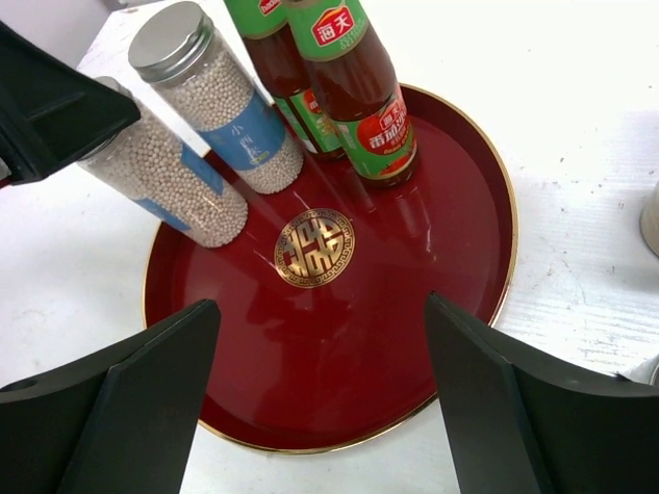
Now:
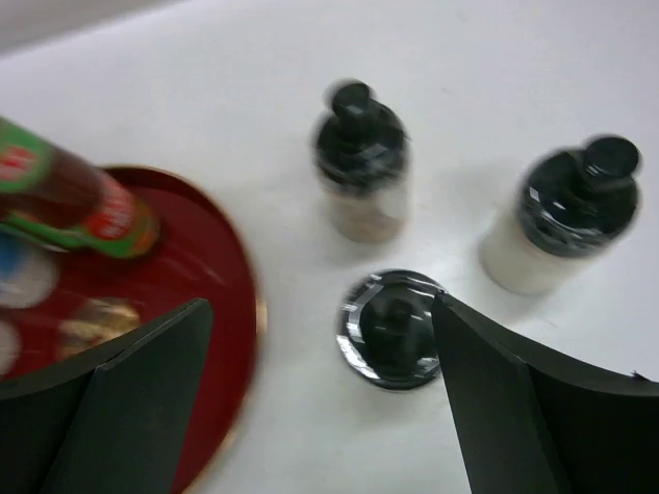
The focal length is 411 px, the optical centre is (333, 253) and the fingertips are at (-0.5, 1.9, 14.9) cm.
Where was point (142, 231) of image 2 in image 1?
[399, 155]
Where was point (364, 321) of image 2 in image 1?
out of view
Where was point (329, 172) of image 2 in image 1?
out of view
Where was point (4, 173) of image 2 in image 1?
[321, 33]
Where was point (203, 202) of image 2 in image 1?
[476, 148]
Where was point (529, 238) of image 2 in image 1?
out of view
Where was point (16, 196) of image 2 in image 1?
[314, 67]
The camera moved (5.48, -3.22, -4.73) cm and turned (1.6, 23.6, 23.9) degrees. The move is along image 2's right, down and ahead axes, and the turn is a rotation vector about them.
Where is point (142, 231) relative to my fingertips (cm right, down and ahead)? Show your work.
Match in image 1: (399, 155)
Lens distortion: small
Corrected for the turn = (399, 155) rotated by (-1.6, -23.6, -23.9) degrees = (187, 180)
Disparity in y = 180 - 231 = -51 px
Pixels from centre = 180 - 253 = -73 px
Depth = (focal length * move down - pixels from centre * move ahead) / disparity = (411 * (-3.22) - (-73) * (-4.73)) / (-51) = (-1323.42 - 345.29) / (-51) = -1668.71 / (-51) = 32.7 cm
Right of the camera ≈ -15.4 cm
Down from the camera ≈ -1.7 cm
Offset = (right, down, depth) - fingertips = (-15.4, -1.7, 32.7) - (-0.5, 1.9, 14.9) = (-14.9, -3.6, 17.8) cm
Would the fingertips close on that exact spot? no
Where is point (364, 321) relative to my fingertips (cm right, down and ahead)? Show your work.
Match in image 1: out of view, so can't triangulate
Estimated depth ≈ 21.0 cm
Right of the camera = (x - centre x) * depth / focal length = (364 - 333) * 21.0 / 411 = 1.6 cm
Down from the camera = (y - centre y) * depth / focal length = (321 - 253) * 21.0 / 411 = 3.5 cm
Offset = (right, down, depth) - fingertips = (1.6, 3.5, 21.0) - (-0.5, 1.9, 14.9) = (2.1, 1.6, 6.1) cm
Would the fingertips close on that exact spot? no
